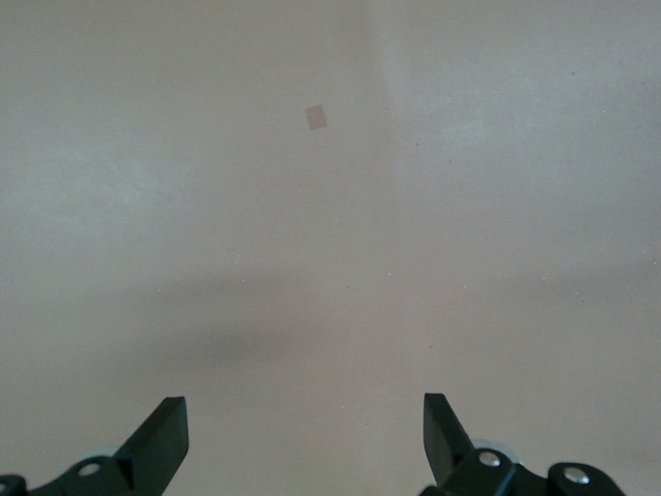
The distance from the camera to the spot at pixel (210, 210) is 56.7 centimetres.
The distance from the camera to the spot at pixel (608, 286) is 56.7 centimetres.
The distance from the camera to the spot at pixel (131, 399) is 61.5 centimetres.
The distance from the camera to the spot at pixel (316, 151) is 55.0 centimetres.
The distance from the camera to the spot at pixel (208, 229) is 57.2 centimetres.
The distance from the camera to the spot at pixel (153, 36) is 53.3 centimetres.
